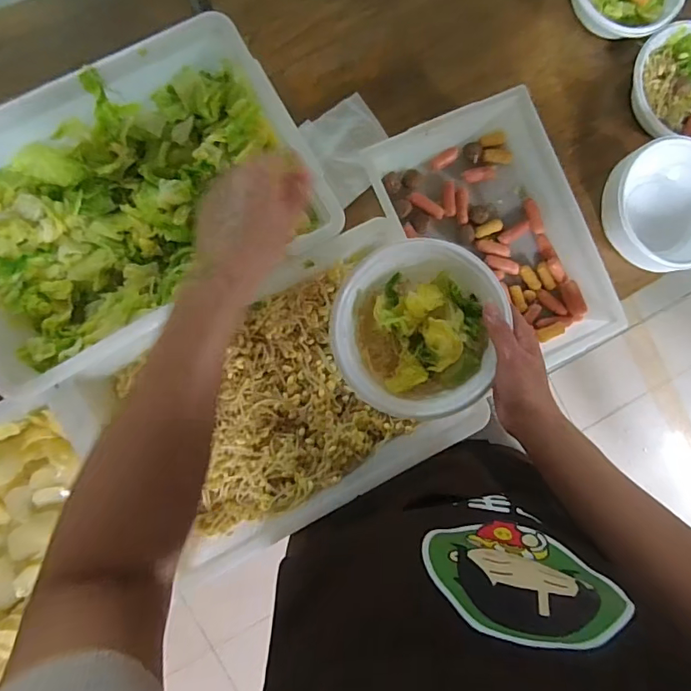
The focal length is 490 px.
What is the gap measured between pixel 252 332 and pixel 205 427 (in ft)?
0.820

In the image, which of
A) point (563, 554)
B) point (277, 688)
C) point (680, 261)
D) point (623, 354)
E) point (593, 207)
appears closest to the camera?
point (277, 688)

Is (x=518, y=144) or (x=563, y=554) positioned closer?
(x=563, y=554)

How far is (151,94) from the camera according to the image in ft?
2.068

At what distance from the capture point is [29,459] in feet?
2.068

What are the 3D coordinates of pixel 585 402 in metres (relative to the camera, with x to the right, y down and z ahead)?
(0.817, 0.189, 1.536)

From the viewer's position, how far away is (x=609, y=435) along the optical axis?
1.561m

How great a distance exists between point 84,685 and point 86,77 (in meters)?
0.594

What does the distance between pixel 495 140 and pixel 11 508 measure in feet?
2.459

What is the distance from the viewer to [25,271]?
26.00 inches

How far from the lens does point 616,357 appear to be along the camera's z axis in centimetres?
149.9

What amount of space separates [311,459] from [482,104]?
1.635ft

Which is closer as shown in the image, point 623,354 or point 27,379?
point 27,379

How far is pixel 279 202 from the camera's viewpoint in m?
0.382

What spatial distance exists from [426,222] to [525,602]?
51.1cm

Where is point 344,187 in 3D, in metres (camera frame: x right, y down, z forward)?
(0.006, -0.218, 0.670)

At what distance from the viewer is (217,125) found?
25.16 inches

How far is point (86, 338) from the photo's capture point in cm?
66.0

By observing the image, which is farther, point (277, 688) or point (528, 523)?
point (528, 523)

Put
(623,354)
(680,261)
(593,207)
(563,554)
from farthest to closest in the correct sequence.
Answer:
(623,354)
(593,207)
(680,261)
(563,554)

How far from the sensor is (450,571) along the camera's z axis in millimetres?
257

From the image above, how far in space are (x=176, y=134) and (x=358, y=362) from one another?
39.6cm

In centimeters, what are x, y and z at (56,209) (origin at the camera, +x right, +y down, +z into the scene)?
(-33.5, -16.6, 65.2)
